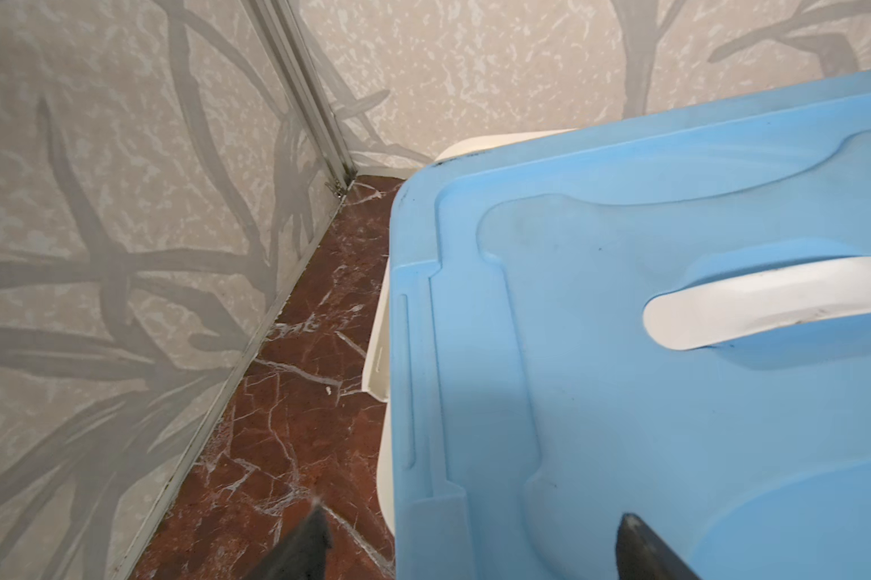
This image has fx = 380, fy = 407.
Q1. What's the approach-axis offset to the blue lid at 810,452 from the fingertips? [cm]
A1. ~3.7 cm

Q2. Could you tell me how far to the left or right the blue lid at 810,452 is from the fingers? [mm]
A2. 121 mm right

